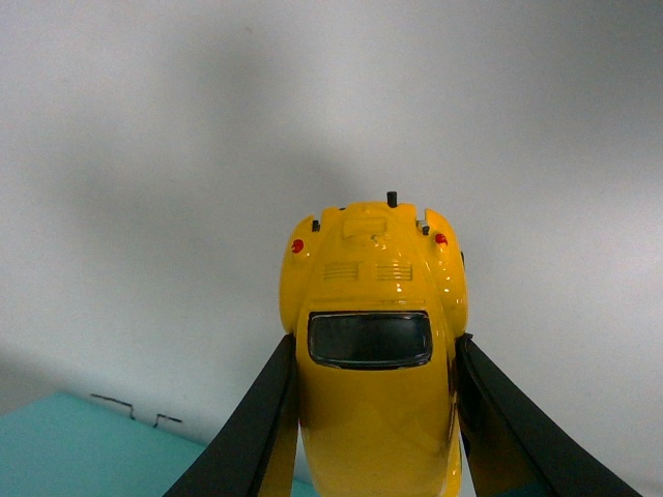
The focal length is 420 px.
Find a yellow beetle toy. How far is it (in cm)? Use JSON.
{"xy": [372, 362], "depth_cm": 8.0}
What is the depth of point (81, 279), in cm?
23.3
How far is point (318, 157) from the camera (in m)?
0.19
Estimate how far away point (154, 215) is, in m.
0.21
